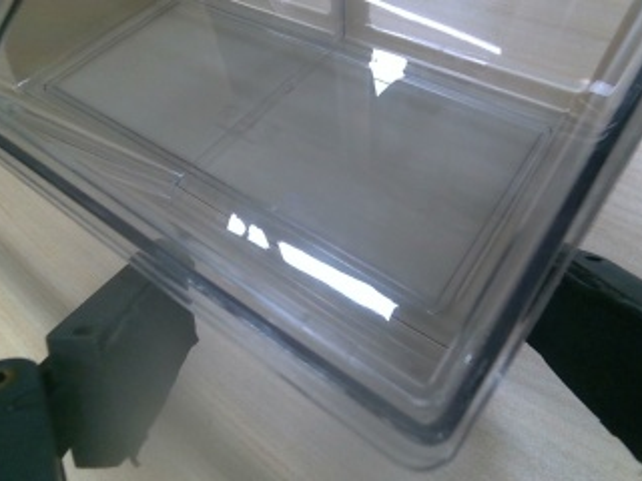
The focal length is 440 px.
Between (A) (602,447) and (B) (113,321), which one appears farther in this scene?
(A) (602,447)

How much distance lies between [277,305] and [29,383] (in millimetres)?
96

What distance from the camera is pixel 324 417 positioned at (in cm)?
12.8

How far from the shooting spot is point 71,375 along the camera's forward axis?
6.4cm

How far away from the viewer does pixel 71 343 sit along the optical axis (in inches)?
2.49

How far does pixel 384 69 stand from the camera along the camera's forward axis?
0.220m

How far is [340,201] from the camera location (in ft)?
0.572

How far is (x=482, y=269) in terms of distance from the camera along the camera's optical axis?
15.2 cm

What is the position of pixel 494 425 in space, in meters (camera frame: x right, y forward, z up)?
(0.050, 0.125, -0.054)

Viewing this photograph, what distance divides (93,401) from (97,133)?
7.11 inches

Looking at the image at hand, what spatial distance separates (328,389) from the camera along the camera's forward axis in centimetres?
12.6

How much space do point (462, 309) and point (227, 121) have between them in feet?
0.446

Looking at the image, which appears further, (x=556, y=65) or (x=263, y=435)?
(x=556, y=65)

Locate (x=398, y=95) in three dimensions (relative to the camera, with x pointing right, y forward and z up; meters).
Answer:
(0.037, 0.208, 0.069)

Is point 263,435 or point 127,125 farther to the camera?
point 127,125

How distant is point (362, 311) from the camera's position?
0.485ft

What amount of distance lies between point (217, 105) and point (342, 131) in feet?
0.214
